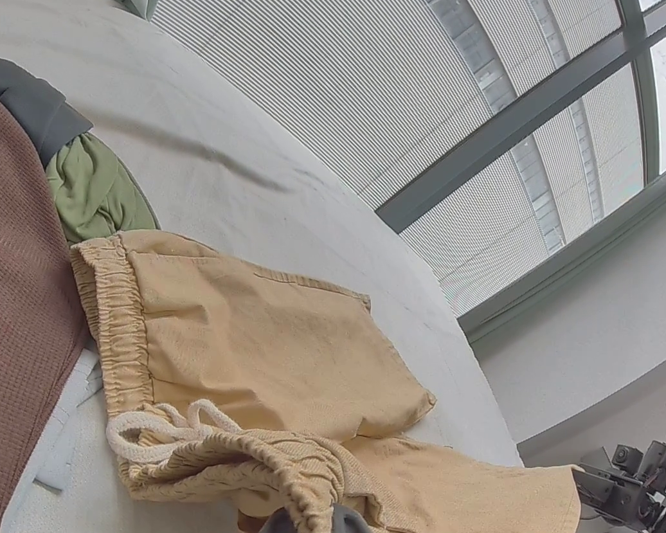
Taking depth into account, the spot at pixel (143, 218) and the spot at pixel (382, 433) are 0.320 m apart.
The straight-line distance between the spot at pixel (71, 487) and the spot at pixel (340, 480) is 0.149 m.
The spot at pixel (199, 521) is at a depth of 0.152 m.
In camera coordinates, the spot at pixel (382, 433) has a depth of 0.333 m.
